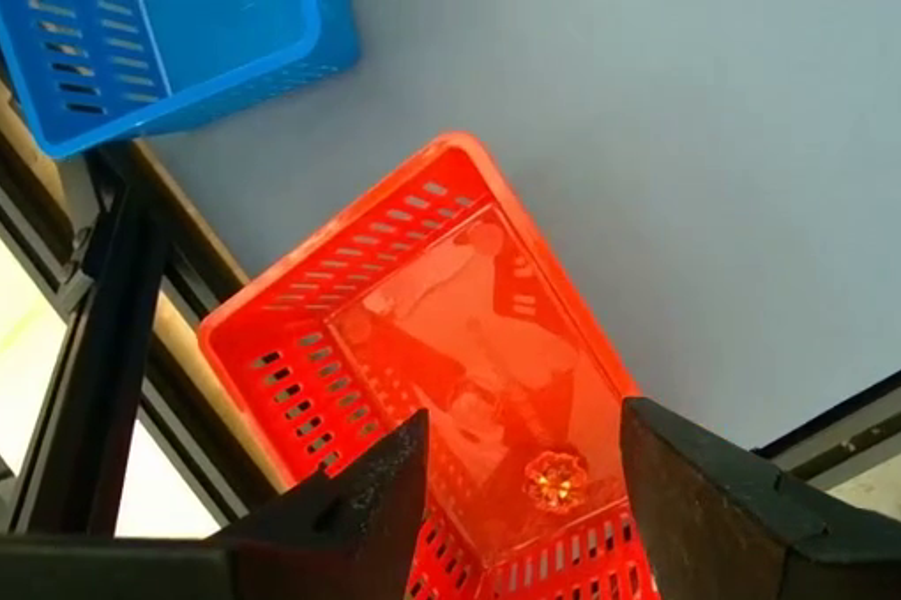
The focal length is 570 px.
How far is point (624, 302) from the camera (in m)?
0.207
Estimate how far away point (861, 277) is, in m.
0.184
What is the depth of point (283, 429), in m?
0.194
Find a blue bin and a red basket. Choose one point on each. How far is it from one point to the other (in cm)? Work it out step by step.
Blue bin: at (128, 67), depth: about 22.5 cm
Red basket: at (419, 311), depth: about 22.1 cm
Gap across the image: about 15.1 cm
Depth gap = 22.5 - 22.1 = 0.4 cm
Total distance = sqrt(gap across the image^2 + depth gap^2) = sqrt(15.1^2 + 0.4^2) = 15.1 cm
